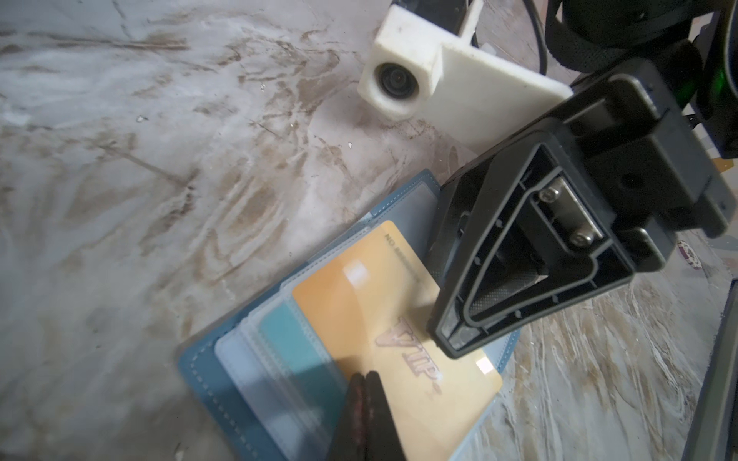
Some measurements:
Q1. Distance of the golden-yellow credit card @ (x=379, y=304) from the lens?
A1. It's roughly 10.4 centimeters from the lens.

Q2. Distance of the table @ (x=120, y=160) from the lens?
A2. It's roughly 10.6 centimeters from the lens.

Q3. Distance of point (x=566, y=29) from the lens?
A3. It's roughly 13.0 centimeters from the lens.

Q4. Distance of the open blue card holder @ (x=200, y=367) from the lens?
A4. It's roughly 8.8 centimeters from the lens.

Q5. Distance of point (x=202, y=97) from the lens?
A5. It's roughly 13.3 centimeters from the lens.

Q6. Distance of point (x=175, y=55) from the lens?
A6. It's roughly 13.6 centimeters from the lens.

